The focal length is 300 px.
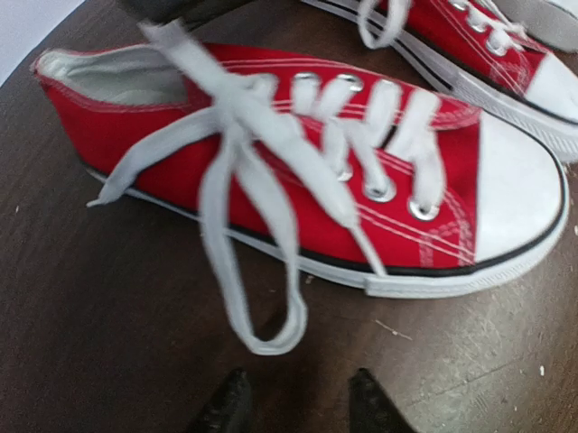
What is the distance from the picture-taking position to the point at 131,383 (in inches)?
4.85

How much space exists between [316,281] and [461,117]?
0.301ft

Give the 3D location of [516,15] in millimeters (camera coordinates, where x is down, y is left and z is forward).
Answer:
(-175, -183, 165)

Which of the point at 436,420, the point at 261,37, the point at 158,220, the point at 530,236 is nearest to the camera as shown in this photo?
the point at 530,236

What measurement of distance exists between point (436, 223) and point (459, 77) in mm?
92

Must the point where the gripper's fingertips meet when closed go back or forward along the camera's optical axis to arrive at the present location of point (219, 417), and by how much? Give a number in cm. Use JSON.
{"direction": "back", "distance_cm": 1.8}

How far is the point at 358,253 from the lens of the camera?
0.330 feet

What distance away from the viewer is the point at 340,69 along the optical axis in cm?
10.6

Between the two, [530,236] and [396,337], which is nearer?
[530,236]

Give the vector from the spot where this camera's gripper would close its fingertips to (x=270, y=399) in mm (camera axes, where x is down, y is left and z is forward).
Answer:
(23, 13, 25)

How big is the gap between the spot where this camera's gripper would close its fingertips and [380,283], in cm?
4.5

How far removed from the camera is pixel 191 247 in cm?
14.1

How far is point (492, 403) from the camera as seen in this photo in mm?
107

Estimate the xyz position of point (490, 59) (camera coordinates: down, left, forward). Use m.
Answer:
(-0.082, -0.095, 0.113)

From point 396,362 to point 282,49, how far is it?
7.52 inches

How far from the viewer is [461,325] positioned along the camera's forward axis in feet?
0.395

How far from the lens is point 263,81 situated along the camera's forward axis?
95 millimetres

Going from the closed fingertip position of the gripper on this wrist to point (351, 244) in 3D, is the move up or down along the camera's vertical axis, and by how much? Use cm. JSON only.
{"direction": "up", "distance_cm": 4.7}

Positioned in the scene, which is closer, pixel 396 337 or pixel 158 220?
pixel 396 337

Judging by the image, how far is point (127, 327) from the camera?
132mm

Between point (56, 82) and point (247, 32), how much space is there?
134 mm

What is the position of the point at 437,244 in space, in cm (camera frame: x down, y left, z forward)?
(0.6, -4.7, 9.4)

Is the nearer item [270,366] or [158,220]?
[270,366]

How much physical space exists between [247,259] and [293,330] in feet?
0.126

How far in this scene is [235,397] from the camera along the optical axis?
9.0 cm

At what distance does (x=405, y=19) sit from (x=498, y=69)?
59mm

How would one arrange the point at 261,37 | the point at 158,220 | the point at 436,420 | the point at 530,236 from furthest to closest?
the point at 261,37 > the point at 158,220 > the point at 436,420 > the point at 530,236
